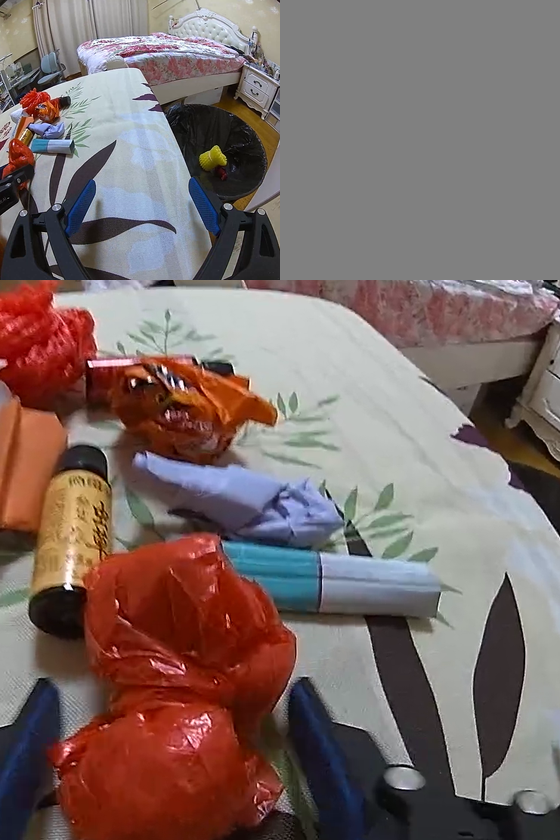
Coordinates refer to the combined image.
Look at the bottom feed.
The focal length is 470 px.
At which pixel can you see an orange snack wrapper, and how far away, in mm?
(182, 403), 157 mm

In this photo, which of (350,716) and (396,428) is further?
(396,428)

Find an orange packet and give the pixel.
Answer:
(19, 471)

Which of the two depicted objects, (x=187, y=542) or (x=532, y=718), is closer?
(x=187, y=542)

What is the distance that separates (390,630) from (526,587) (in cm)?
8.7

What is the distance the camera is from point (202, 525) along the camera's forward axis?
160 millimetres

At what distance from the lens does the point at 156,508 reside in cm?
16.6

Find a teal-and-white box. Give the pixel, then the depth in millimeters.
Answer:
(333, 580), 148 millimeters

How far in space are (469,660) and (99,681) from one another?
4.90 inches

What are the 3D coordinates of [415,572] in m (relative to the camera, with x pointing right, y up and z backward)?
(0.047, -0.004, -0.158)

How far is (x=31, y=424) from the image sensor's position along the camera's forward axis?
0.504 feet

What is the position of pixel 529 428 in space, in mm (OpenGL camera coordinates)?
(1152, 579, -1840)

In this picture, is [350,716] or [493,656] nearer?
[350,716]

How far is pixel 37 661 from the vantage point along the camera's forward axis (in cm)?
11.7

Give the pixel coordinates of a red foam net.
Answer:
[23, 335]

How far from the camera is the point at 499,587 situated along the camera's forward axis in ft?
0.613

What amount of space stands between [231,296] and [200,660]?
347 mm

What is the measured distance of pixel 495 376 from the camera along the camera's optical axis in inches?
57.03

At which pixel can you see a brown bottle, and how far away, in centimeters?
(72, 539), 12.2 centimeters

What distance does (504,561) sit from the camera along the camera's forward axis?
200 millimetres

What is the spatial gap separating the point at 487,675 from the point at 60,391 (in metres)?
0.211

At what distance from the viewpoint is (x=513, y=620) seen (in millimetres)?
178

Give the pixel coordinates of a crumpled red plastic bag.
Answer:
(175, 743)
